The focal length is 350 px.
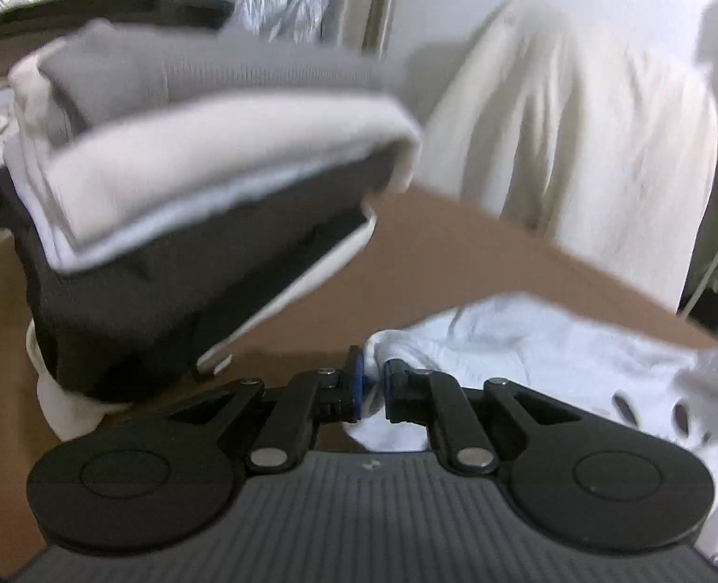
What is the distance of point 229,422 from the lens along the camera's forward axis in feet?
0.24

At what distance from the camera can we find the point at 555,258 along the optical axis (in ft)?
1.78

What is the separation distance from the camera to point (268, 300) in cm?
28.6

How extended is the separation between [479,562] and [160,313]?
0.19 meters

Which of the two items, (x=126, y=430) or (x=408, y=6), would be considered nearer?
(x=126, y=430)

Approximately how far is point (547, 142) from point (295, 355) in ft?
2.28

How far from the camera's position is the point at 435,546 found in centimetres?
4.1

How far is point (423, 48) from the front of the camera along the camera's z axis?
903 mm

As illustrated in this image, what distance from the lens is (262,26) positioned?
2.326 feet

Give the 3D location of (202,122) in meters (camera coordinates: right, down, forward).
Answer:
(-0.081, -0.086, 0.154)

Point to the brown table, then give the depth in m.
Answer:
[436, 265], 0.442 m

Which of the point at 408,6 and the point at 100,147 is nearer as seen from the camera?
the point at 100,147

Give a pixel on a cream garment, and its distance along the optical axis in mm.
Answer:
(577, 124), 586 mm

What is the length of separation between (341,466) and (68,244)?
0.15 m

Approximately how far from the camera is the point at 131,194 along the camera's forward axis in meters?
0.13

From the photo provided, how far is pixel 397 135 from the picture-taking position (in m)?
0.32

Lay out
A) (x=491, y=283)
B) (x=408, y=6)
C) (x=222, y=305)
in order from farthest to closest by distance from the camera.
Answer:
(x=408, y=6), (x=491, y=283), (x=222, y=305)

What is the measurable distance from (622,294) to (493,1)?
36.27 inches

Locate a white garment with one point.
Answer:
(530, 355)

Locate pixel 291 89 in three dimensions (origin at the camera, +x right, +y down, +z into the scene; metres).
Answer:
(-0.045, -0.130, 0.199)
